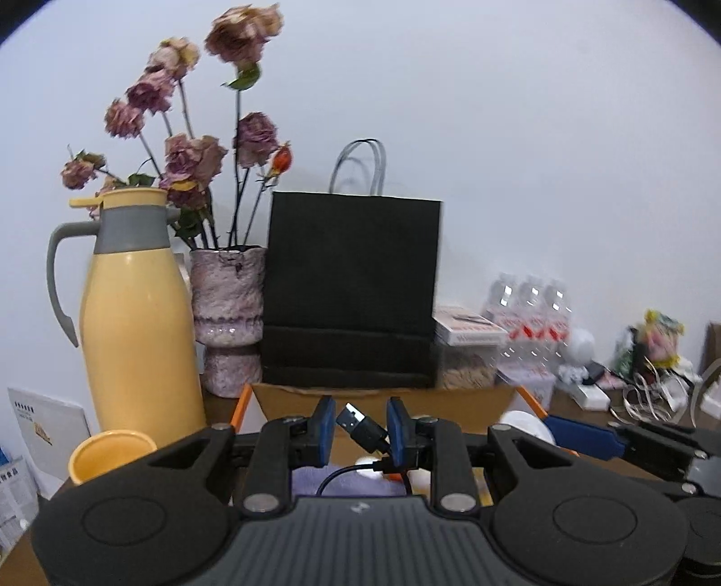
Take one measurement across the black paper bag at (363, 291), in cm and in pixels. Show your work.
Physical span ~ 25.1 cm
Opposite edges: (263, 289), (434, 294)
Span in the image = sqrt((434 - 263)**2 + (294 - 289)**2) = 171 px
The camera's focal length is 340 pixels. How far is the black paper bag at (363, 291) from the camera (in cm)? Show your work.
Distance = focal length * physical span / span in the image = 340 * 25.1 / 171 = 49.9 cm
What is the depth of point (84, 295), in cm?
25.3
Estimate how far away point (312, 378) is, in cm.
51.5
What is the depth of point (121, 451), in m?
0.258
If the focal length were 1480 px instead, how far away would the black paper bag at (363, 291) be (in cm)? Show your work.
Distance = focal length * physical span / span in the image = 1480 * 25.1 / 171 = 217.2 cm
